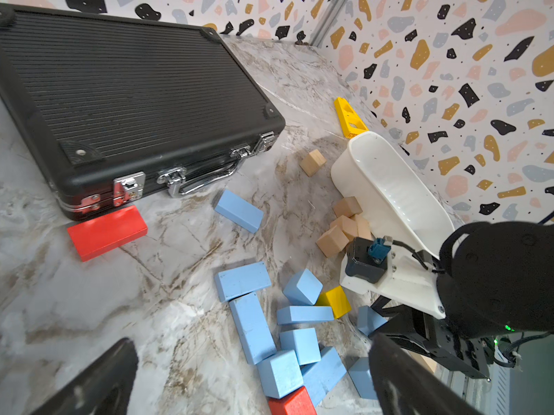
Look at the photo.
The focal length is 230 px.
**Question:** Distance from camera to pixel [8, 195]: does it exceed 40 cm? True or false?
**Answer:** False.

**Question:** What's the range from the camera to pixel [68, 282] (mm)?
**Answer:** 182 mm.

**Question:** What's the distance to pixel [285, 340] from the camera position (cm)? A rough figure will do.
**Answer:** 25 cm.

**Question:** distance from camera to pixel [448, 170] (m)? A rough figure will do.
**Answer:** 0.73 m.

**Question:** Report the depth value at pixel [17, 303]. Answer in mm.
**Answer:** 159 mm.

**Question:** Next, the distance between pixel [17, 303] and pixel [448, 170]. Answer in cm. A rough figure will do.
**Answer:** 92 cm.

